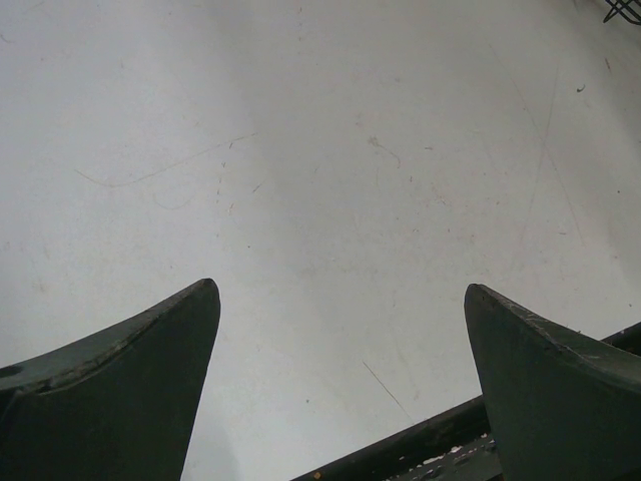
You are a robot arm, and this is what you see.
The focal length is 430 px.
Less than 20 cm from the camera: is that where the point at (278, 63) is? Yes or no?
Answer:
no
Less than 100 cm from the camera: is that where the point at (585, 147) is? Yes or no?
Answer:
yes
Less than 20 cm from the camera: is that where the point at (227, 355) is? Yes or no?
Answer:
no
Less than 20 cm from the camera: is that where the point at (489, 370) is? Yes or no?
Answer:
yes
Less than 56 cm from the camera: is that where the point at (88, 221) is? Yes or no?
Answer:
yes
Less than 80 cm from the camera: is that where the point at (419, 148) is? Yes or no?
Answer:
yes
